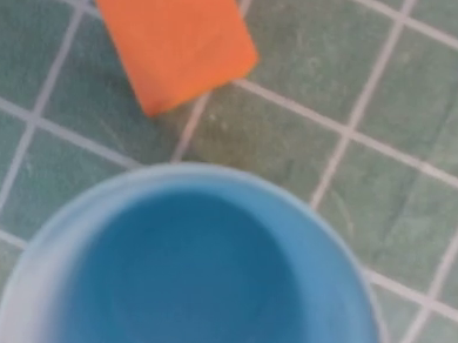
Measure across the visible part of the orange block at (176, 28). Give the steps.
Actual size ≈ 3.5 cm
Edge pixels: (118, 53), (236, 3)
Size in pixels = sqrt((236 - 118)^2 + (53 - 3)^2) = 128 px
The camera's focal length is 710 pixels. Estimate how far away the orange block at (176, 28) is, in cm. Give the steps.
Distance = focal length * actual size / size in pixels = 710 * 3.5 / 128 = 19.4 cm
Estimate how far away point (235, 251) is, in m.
0.232
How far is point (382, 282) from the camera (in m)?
0.238
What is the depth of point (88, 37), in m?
0.228
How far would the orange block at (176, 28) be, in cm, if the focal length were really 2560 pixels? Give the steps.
Distance = focal length * actual size / size in pixels = 2560 * 3.5 / 128 = 70.0 cm
